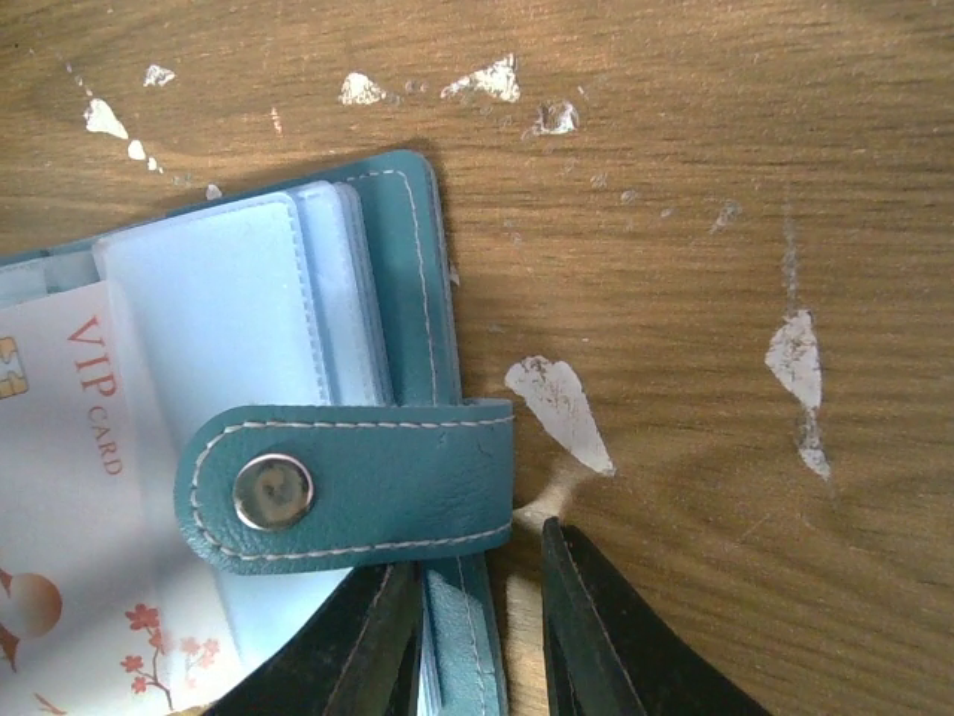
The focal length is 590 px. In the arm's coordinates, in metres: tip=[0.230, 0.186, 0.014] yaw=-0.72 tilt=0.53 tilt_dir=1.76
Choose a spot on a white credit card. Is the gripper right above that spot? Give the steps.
White credit card: at (105, 633)
Going straight down, the gripper lands at: (482, 561)
Gap right in the image ≈ -0.074 m
Gap up in the image ≈ -0.022 m
Image right, in the arm's axes = (cos(yaw), sin(yaw)) = (cos(-0.72), sin(-0.72)) = (0.752, -0.659)
Image up, in the arm's axes = (-sin(yaw), cos(yaw)) = (0.659, 0.752)
Move = gap right · image right + gap up · image up = -0.074 · (0.752, -0.659) + (-0.022) · (0.659, 0.752) = (-0.070, 0.032) m
Target = tip + move = (0.230, 0.186) + (-0.070, 0.032) = (0.160, 0.218) m
Distance to move = √((-0.070)² + 0.032²) = 0.077 m
Lined up (within 0.02 m)? 0.077 ≥ 0.02, so no
